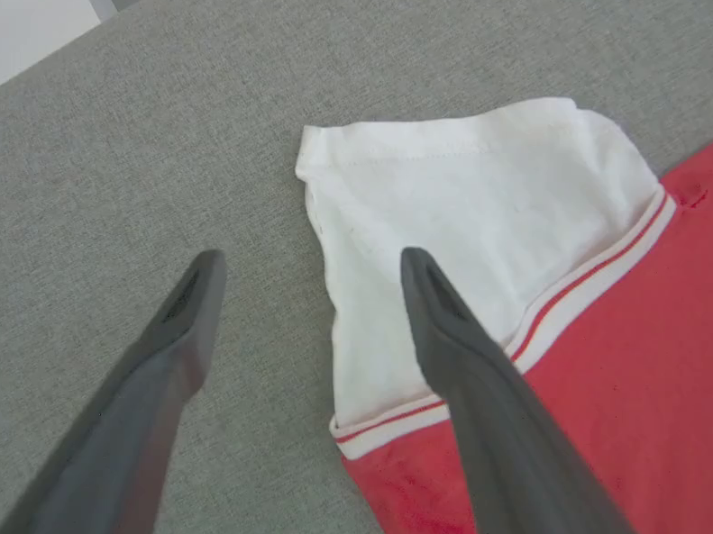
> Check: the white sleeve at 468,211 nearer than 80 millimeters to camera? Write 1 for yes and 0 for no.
0
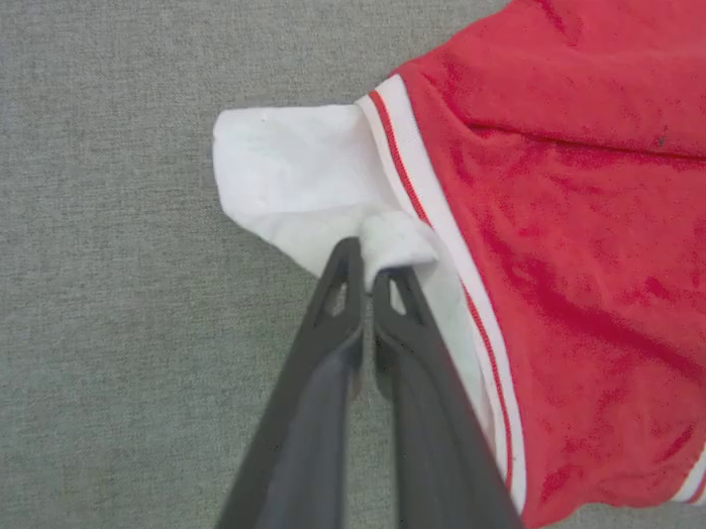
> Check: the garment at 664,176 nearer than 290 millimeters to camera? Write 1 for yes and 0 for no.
1
